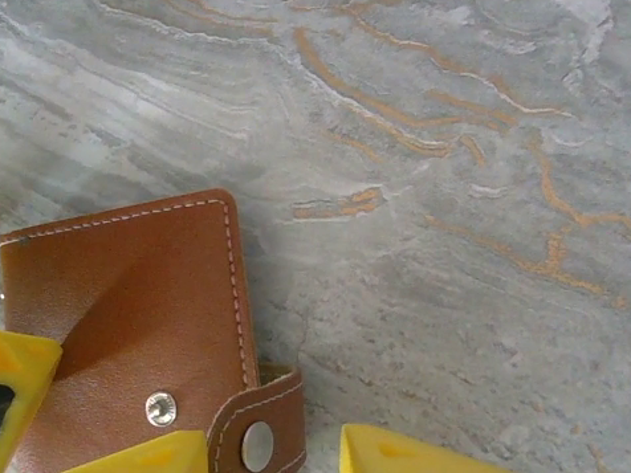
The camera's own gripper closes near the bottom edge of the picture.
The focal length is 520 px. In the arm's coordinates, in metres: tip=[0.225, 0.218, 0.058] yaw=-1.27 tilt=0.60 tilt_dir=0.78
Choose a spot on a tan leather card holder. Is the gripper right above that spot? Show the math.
Tan leather card holder: at (138, 285)
Spot straight below the gripper: (324, 404)
Offset right in the image ≈ -0.044 m
Offset up in the image ≈ 0.031 m
Image right, in the arm's axes = (cos(yaw), sin(yaw)) = (cos(-1.27), sin(-1.27)) = (0.296, -0.955)
Image up, in the arm's axes = (-sin(yaw), cos(yaw)) = (0.955, 0.296)
Move = offset right × image right + offset up × image up = -0.044 × (0.296, -0.955) + 0.031 × (0.955, 0.296) = (0.017, 0.051) m
Goal = tip + move = (0.225, 0.218) + (0.017, 0.051) = (0.242, 0.269) m
Length of the move = √(0.017² + 0.051²) = 0.054 m
Lined up (within 0.02 m)? 0.054 ≥ 0.02, so no
